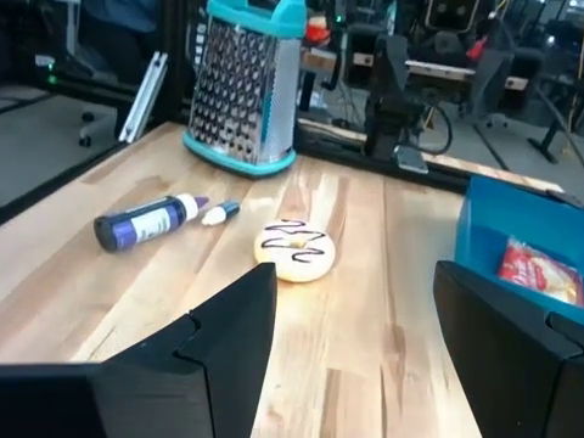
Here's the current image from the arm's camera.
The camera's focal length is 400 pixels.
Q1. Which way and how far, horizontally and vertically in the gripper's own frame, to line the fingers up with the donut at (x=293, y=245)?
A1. left: 44 mm and down: 108 mm

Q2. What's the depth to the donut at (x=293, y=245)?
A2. 391 mm

